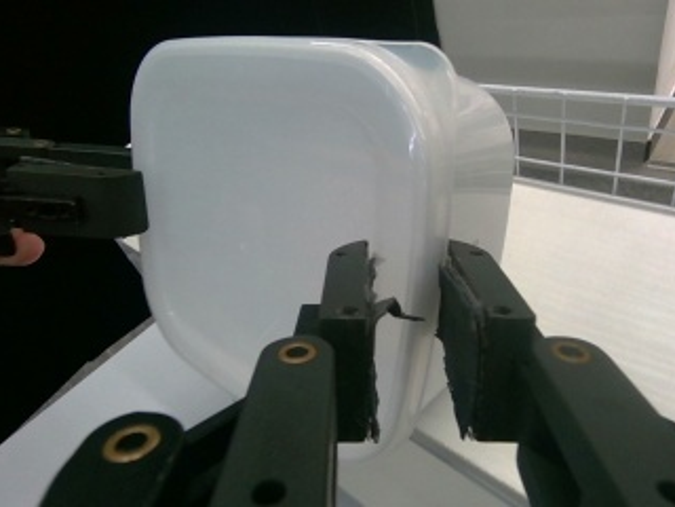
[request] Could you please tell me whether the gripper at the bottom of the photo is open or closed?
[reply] Partly open
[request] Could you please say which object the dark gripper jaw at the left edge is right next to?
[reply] The whitish container
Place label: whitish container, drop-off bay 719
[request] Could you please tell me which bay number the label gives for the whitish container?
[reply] The label gives bay 719 for the whitish container.
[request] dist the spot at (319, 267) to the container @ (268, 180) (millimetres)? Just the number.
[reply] 33
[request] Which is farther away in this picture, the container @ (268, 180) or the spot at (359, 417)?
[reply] container @ (268, 180)
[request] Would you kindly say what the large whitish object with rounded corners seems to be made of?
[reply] It seems to be made of translucent plastic.
